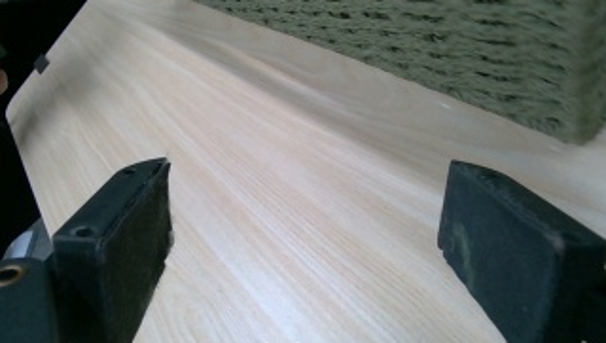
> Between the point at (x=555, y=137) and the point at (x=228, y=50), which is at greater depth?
the point at (x=228, y=50)
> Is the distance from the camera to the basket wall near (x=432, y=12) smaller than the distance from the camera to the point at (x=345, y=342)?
yes
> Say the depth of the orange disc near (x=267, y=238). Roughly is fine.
no orange disc visible
